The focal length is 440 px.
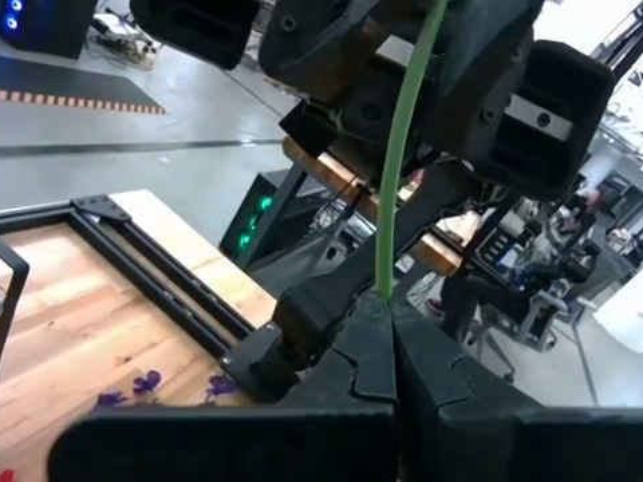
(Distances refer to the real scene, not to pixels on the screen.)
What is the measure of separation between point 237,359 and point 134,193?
39.7 cm

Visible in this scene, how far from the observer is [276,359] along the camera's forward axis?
1.831 ft

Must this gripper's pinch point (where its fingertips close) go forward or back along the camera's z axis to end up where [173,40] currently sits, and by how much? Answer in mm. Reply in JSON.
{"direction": "forward", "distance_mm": 66}

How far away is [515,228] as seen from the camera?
2.472 m

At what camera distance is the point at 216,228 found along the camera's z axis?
101.73 inches

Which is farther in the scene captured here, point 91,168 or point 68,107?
point 68,107

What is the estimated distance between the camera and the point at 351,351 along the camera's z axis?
0.074 m

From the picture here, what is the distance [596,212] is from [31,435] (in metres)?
1.635

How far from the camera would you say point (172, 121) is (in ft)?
11.253

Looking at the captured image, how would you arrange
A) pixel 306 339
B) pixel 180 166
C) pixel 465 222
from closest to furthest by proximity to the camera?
pixel 306 339
pixel 465 222
pixel 180 166

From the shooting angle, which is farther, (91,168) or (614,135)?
(614,135)

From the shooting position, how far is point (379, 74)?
0.175 metres

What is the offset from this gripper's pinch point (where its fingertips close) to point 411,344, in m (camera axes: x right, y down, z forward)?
(-0.001, -0.001, -0.029)

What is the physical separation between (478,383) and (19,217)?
66.9cm

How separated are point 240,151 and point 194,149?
0.475 meters

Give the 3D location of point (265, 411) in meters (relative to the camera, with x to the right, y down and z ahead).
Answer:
(-0.004, 0.014, 0.035)

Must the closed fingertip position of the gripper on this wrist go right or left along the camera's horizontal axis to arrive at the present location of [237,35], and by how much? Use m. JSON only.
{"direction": "left", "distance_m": 0.051}

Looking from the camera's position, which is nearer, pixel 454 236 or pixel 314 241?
pixel 454 236

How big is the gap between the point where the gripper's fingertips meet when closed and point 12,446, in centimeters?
42.7

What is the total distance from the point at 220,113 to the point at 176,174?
1494 mm

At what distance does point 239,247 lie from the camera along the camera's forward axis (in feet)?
7.152

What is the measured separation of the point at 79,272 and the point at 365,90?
53.4 centimetres

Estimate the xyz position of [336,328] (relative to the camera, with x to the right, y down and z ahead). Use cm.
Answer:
(2.0, 10.6, 52.2)

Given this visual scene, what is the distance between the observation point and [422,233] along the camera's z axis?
0.542 meters

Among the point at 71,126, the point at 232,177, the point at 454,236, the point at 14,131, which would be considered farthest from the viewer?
the point at 232,177

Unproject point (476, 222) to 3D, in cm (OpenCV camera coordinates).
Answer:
(71.0, -8.3, 194.0)

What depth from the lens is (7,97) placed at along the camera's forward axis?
8.287 ft
